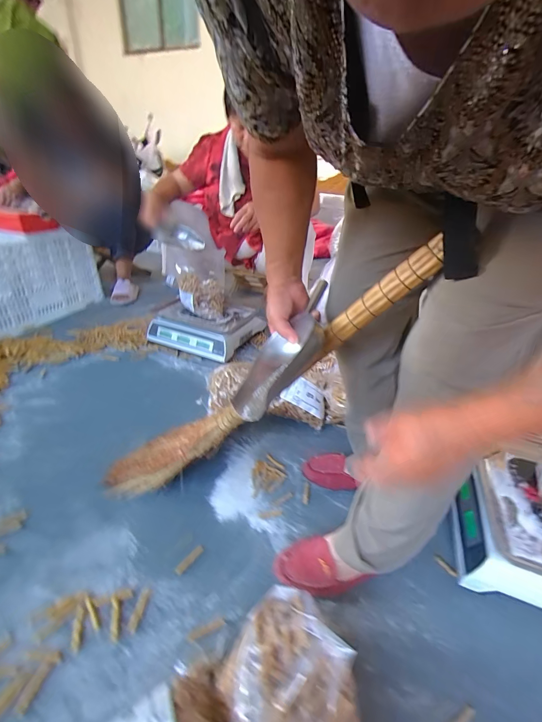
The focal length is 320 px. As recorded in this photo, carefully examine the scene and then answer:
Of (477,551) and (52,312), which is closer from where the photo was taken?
(477,551)

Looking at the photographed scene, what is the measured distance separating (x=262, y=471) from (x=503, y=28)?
2.379 feet

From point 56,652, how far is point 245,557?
29.0cm

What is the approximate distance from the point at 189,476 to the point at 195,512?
0.293ft

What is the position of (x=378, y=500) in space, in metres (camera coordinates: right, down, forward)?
(0.168, 0.217, 0.496)

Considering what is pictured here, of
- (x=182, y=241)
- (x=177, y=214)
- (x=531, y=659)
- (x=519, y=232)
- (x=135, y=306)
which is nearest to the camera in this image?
(x=519, y=232)

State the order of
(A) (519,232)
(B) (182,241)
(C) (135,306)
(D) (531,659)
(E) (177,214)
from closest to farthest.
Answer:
(A) (519,232)
(D) (531,659)
(B) (182,241)
(E) (177,214)
(C) (135,306)

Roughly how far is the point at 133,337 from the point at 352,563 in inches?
41.95

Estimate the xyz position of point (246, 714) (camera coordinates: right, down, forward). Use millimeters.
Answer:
(-26, 379, 341)

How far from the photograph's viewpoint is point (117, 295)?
1.528 m

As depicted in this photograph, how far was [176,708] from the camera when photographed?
0.344 m

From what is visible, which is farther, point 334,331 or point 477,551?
point 477,551

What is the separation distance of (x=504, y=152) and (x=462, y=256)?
0.164m

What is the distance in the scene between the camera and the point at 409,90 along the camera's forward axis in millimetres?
173

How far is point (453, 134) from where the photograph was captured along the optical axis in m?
0.181

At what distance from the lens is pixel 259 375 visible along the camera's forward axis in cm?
46.9

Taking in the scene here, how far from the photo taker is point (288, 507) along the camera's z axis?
65.9 centimetres

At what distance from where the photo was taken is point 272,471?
0.729m

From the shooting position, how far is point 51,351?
3.727ft

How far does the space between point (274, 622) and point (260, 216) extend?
538 millimetres

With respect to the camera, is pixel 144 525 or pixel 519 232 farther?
pixel 144 525

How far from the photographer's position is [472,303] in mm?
344

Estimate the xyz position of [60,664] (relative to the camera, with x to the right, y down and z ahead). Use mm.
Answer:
(-289, 417, 436)
